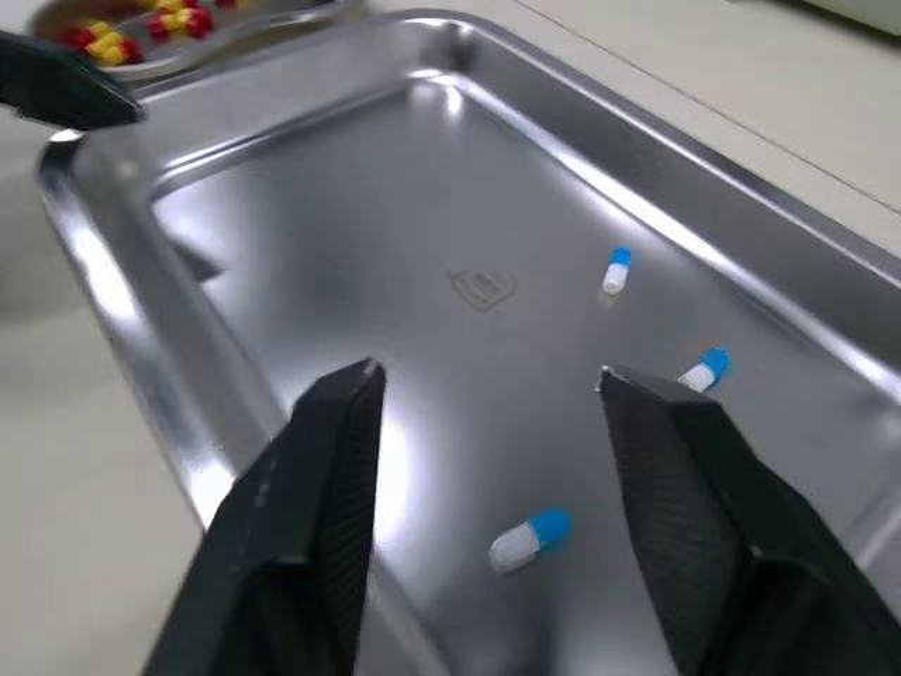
To reach the tray at [404, 190], which vertical direction in the picture must the capsule travel?
(a) down
(b) up
=> b
When the tray at [404, 190] is moved over to the capsule, does it end up farther from the camera or closer to it?
(a) closer
(b) farther
=> a
